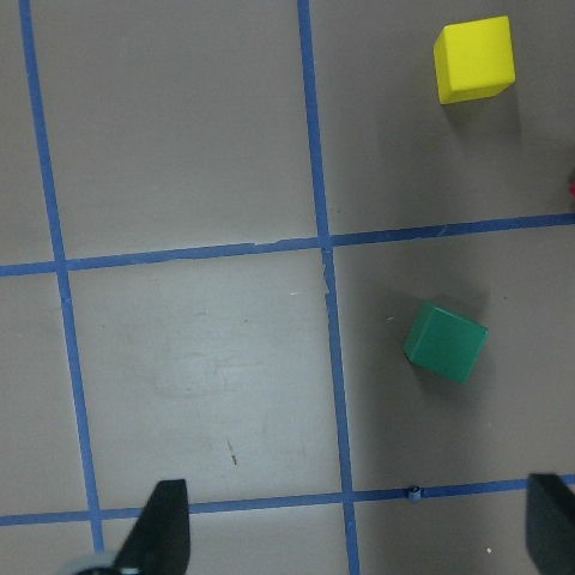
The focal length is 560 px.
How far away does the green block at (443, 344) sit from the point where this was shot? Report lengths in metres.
0.447 m
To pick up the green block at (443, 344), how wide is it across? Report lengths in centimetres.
5.7 cm
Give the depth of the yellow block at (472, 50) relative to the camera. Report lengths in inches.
16.6 in
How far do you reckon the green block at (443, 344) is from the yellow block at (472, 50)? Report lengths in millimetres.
228 mm
